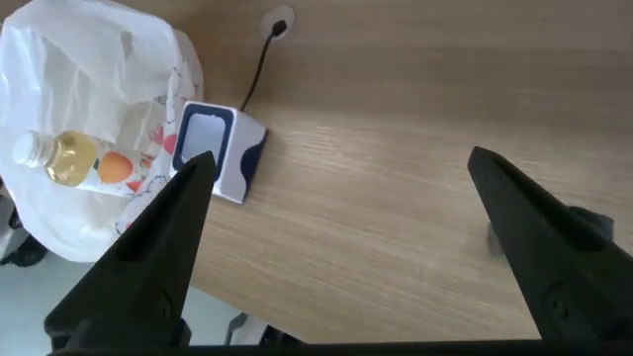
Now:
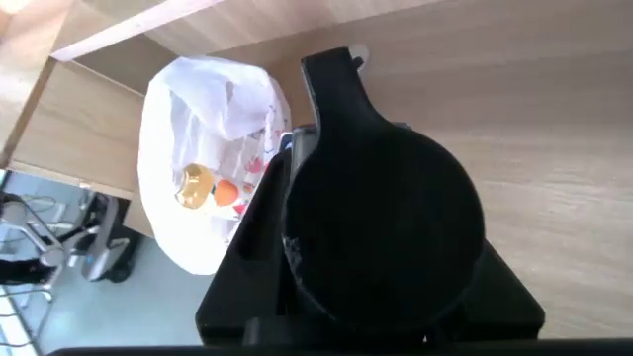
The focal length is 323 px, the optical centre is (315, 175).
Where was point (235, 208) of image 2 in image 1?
[129, 185]
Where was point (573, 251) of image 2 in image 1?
[469, 250]
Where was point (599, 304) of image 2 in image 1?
[485, 302]
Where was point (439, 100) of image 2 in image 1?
[361, 79]
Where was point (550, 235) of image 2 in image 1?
[450, 233]
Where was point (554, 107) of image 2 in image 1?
[470, 99]
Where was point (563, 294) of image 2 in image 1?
[455, 292]
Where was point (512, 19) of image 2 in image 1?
out of view
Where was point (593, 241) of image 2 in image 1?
[488, 241]
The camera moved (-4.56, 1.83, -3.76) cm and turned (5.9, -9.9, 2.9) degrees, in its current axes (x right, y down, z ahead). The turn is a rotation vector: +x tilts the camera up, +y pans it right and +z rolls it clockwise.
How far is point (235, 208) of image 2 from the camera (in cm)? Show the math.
Same point in image 1: (129, 185)
Lens distortion: small
Corrected for the turn = (129, 185) rotated by (-5.9, 9.9, -2.9) degrees = (197, 224)
Disparity in x = 197 − 235 = -38 px
Pixels from centre = 197 − 315 = -118 px
Depth = (focal length × move right − pixels from centre × move ahead) ÷ disparity = (323 × (-4.56) − (-118) × (-3.76)) ÷ (-38) = (-1472.88 − 443.68) ÷ (-38) = -1916.56 ÷ (-38) = 50.4 cm
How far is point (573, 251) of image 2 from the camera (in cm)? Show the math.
Same point in image 1: (469, 250)
Lens distortion: small
Corrected for the turn = (469, 250) rotated by (-5.9, 9.9, -2.9) degrees = (556, 286)
Disparity in y = 286 − 251 = 35 px
Pixels from centre = 286 − 175 = 111 px
Depth = (focal length × move down − pixels from centre × move ahead) ÷ disparity = (323 × 1.83 − 111 × (-3.76)) ÷ 35 = (591.09 − (-417.36)) ÷ 35 = 1008.45 ÷ 35 = 28.8 cm
